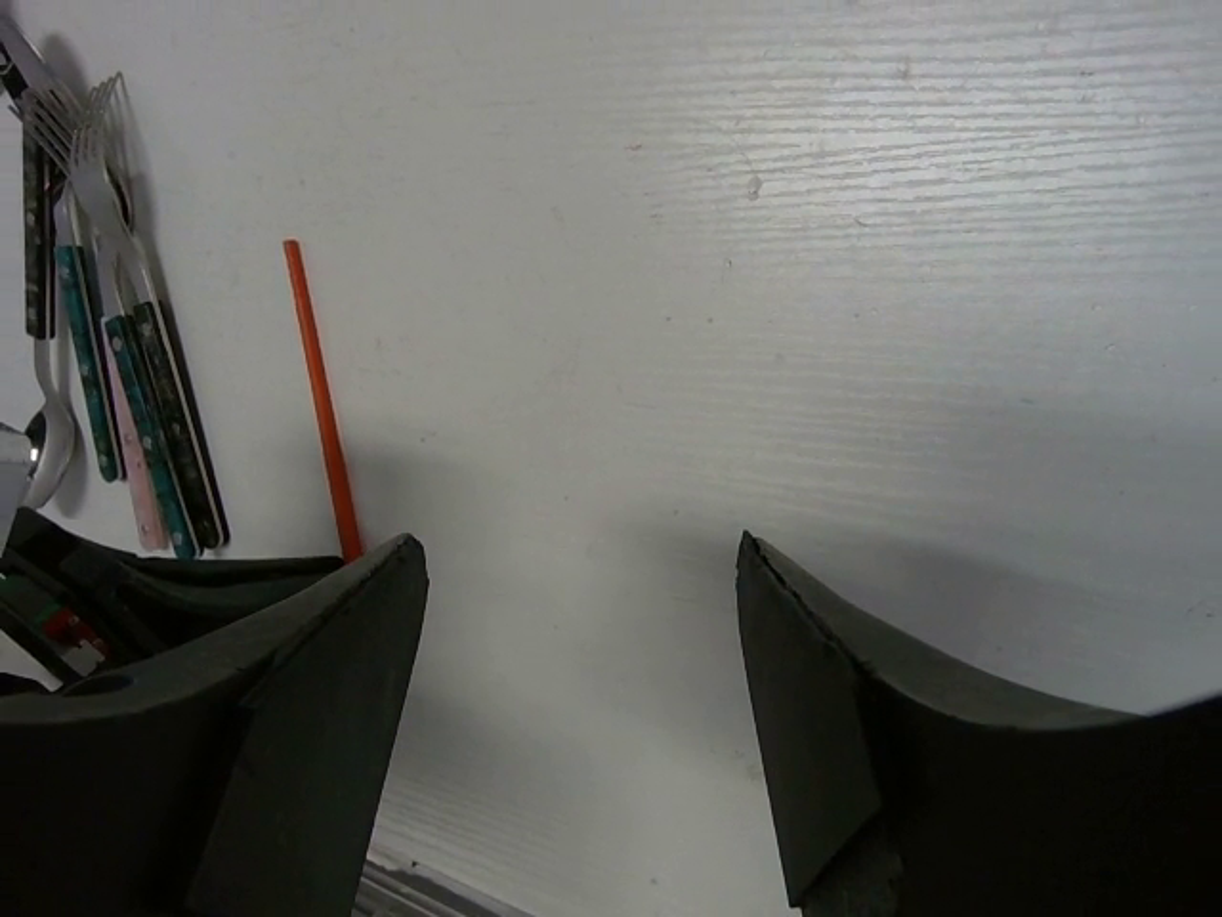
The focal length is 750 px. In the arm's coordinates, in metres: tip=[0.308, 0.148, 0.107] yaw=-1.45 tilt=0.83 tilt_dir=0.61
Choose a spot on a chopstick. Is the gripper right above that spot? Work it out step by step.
Chopstick: at (319, 392)
Spot straight below the gripper: (732, 475)
Gap right in the picture: about -0.175 m
Gap up in the picture: about 0.018 m
Picture right, in the arm's axes = (cos(yaw), sin(yaw)) = (cos(-1.45), sin(-1.45)) = (0.121, -0.993)
Picture up, in the arm's axes = (-sin(yaw), cos(yaw)) = (0.993, 0.121)
Move = gap right * picture right + gap up * picture up = -0.175 * (0.121, -0.993) + 0.018 * (0.993, 0.121) = (-0.003, 0.176) m
New position = tip + move = (0.308, 0.148) + (-0.003, 0.176) = (0.305, 0.324) m
Distance to move = sqrt((-0.003)^2 + 0.176^2) = 0.176 m
Lined up (within 0.02 m)? 0.176 >= 0.02, so no
